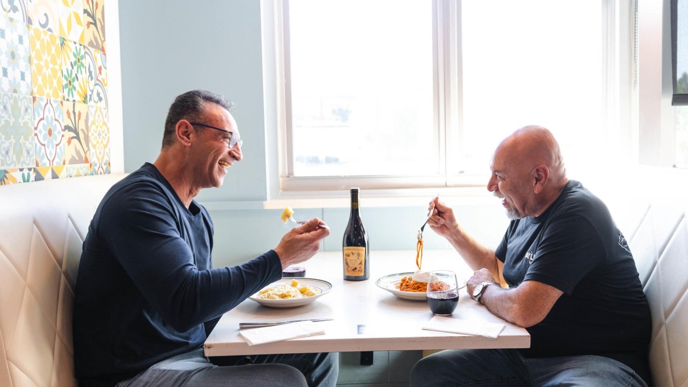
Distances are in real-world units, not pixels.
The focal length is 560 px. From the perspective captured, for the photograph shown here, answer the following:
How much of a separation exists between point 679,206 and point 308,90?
182cm

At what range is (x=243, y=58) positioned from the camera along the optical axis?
2748 mm

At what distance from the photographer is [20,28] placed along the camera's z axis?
5.92 ft

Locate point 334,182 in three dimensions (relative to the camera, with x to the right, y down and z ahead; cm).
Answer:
(-5, -6, 293)

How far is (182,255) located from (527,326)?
3.18ft

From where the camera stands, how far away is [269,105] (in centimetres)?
283

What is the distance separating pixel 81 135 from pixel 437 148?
1.70 m

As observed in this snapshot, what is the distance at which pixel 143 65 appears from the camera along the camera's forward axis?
2.74 metres

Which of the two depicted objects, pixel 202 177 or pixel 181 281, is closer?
pixel 181 281

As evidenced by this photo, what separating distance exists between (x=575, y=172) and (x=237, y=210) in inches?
69.0

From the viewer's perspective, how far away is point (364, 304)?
1765 mm

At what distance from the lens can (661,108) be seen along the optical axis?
251 centimetres

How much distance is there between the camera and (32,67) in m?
1.88

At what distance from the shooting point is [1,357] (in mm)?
1300

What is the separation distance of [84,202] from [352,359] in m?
1.49

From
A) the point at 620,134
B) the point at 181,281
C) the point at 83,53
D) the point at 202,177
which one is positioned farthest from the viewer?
the point at 620,134

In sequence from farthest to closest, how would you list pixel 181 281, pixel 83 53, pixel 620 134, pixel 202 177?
1. pixel 620 134
2. pixel 83 53
3. pixel 202 177
4. pixel 181 281

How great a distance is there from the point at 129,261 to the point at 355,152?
5.46 ft

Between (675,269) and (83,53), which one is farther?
(83,53)

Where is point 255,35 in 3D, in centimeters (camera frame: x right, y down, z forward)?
(-44, -78, 274)

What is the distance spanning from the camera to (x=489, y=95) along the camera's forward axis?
293cm

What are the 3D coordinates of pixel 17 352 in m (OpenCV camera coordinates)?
(-0.79, 0.38, 1.34)

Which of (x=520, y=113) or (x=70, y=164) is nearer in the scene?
(x=70, y=164)
